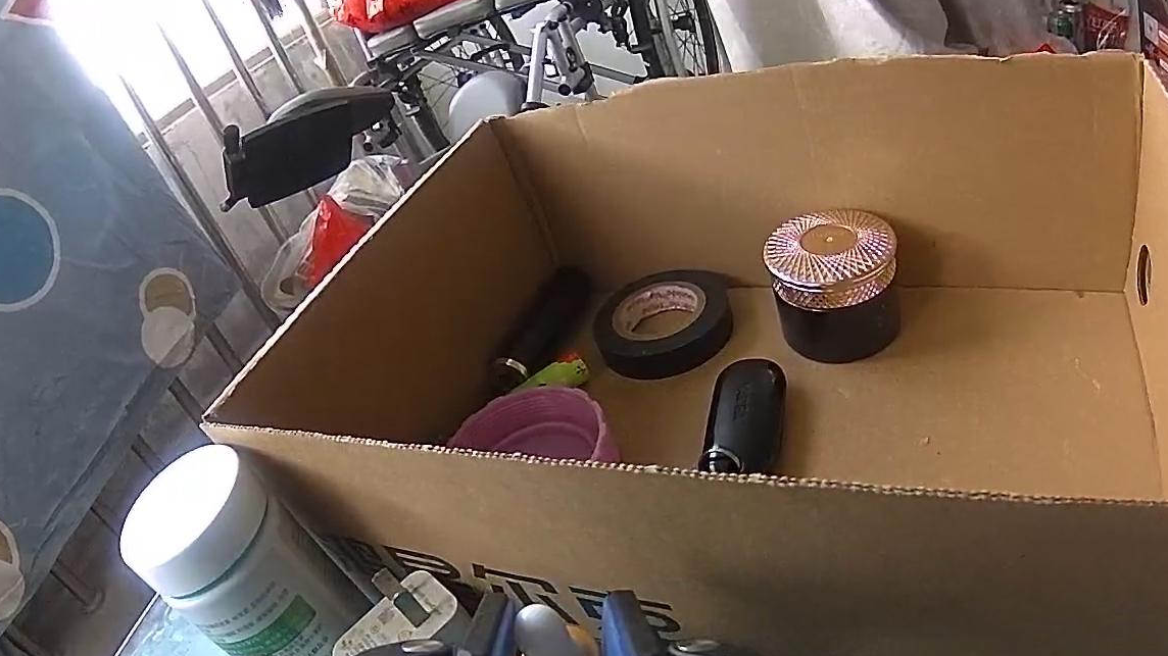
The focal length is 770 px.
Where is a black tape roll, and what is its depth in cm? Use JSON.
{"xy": [698, 295], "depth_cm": 36.2}
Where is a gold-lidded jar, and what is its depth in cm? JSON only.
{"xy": [829, 262], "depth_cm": 29.4}
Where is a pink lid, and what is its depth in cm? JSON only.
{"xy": [545, 423], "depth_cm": 33.5}
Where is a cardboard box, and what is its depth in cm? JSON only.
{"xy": [1141, 520], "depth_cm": 10.7}
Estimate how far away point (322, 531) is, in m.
0.266
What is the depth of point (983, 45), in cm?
118.5
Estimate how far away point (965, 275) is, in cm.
31.5
